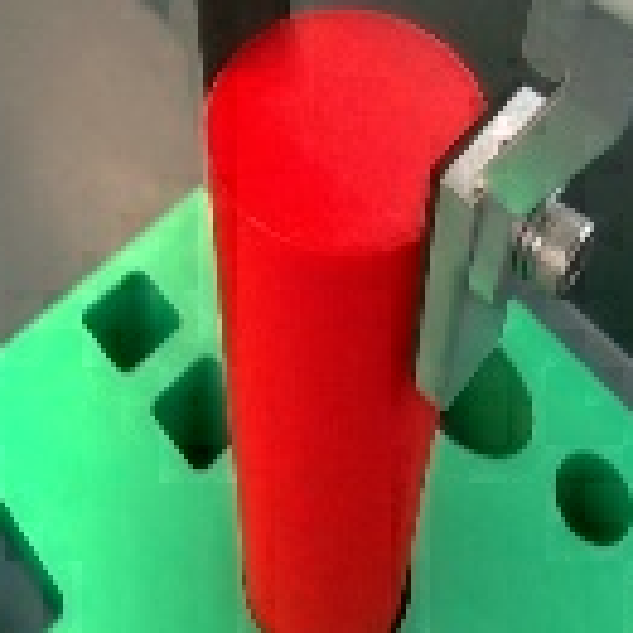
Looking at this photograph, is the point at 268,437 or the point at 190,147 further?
the point at 190,147

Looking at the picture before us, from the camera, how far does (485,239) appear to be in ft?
0.380

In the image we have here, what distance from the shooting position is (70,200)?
0.362m

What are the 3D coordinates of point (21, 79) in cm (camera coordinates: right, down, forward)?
(-15.4, -9.2, 39.9)

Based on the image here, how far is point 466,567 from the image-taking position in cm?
23.5

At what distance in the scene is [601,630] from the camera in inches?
9.01

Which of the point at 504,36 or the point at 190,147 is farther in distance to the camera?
the point at 190,147

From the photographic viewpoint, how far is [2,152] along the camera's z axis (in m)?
0.374

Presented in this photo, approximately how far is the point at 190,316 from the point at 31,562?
8.4 centimetres

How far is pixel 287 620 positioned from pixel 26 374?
0.382 ft

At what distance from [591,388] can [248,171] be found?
18.5 centimetres

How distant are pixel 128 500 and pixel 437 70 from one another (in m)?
0.146

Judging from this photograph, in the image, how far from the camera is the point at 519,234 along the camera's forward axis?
0.370 feet

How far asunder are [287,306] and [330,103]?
29 millimetres

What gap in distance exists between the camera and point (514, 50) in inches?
13.16

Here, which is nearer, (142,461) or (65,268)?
(142,461)

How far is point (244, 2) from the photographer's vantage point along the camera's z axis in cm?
14.4

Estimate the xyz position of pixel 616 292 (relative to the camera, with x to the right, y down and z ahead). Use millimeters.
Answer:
(133, -8, 340)

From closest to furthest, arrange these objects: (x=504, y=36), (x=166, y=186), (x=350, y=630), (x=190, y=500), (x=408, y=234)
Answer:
(x=408, y=234) → (x=350, y=630) → (x=190, y=500) → (x=504, y=36) → (x=166, y=186)

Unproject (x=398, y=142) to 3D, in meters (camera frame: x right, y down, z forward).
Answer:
(0.014, -0.022, 0.133)

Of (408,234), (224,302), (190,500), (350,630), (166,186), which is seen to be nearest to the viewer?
(408,234)

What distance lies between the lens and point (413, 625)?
0.735ft
